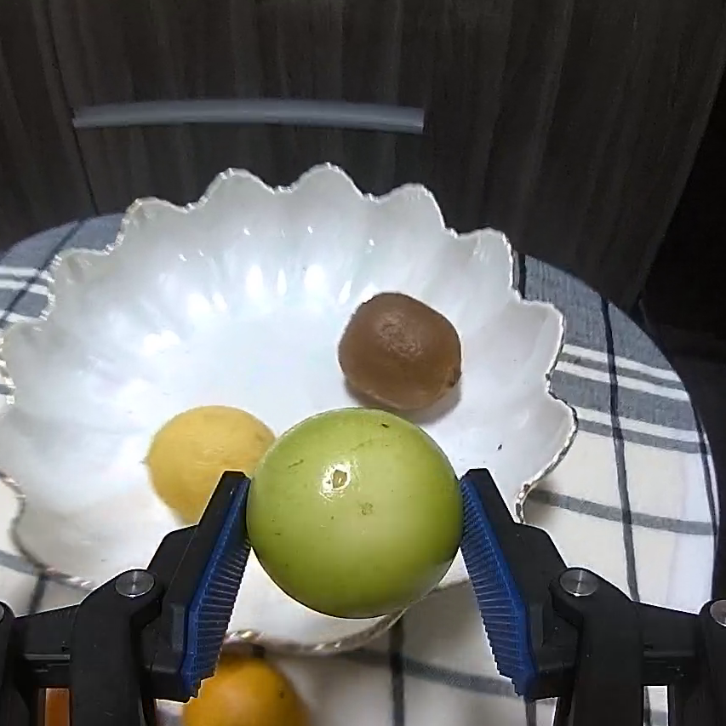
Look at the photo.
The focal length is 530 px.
- In the wrist camera image, does the yellow fruit @ [207, 441] need to be moved right or left to be at the green fruit @ [353, 502]?
= right
- right or left: where does the kiwi have to go to get to the yellow fruit @ [207, 441]?
= left
- Which direction on screen, down or up, brings the kiwi to the green fruit @ [353, 502]?
= down
- In this wrist-camera image, is the green fruit @ [353, 502] closer to the camera than the yellow fruit @ [207, 441] or farther from it?
= closer
- Which is true of the green fruit @ [353, 502] compared with the kiwi: it is farther from the camera, or it is closer to the camera?
= closer
- Does the green fruit @ [353, 502] measure more than 20 mm in width? True or false?
= True
